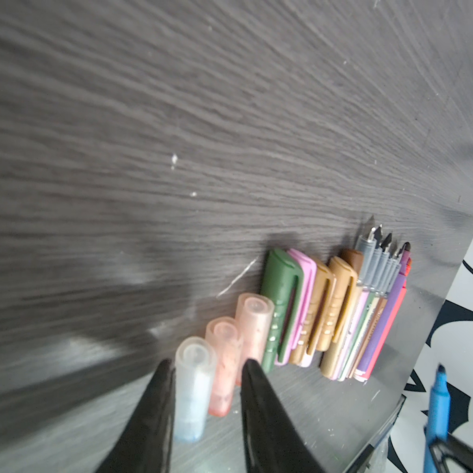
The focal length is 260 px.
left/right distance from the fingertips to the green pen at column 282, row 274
right by 3.4 centimetres
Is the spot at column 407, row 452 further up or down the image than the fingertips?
down
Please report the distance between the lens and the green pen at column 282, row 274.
about 11.4 centimetres
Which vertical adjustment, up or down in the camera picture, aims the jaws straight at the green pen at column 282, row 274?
up
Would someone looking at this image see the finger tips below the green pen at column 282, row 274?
yes
